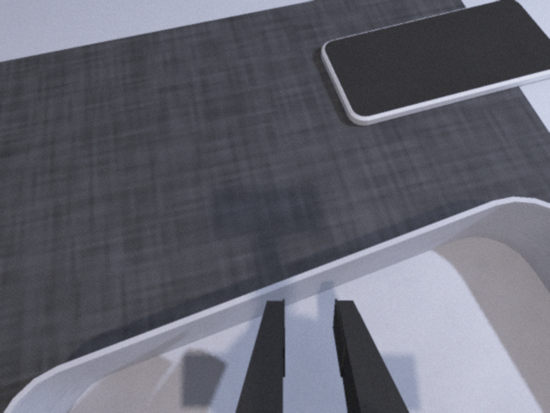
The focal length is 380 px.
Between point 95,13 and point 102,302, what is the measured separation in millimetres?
245

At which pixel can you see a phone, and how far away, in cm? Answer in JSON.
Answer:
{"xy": [436, 60], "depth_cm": 26.5}

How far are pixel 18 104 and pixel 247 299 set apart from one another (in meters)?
0.240

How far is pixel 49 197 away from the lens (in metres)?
0.242

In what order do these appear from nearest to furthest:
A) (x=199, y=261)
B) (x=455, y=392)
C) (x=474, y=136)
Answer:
1. (x=455, y=392)
2. (x=199, y=261)
3. (x=474, y=136)

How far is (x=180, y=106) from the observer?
269mm

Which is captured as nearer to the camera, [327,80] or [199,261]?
[199,261]

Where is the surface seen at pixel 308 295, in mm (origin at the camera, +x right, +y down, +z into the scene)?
(17, 47, 199)

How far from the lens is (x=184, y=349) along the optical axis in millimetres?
196

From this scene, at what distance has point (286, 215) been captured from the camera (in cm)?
22.9

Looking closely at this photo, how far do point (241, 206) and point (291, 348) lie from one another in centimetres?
8.7

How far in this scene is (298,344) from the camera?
0.194 m

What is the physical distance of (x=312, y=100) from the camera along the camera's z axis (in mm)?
265

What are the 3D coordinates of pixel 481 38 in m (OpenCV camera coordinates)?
(0.149, -0.121, 0.272)

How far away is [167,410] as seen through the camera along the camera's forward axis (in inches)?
7.24

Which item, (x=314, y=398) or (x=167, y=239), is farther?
(x=167, y=239)

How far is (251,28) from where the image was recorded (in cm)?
29.9

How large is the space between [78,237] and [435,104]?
0.243 m
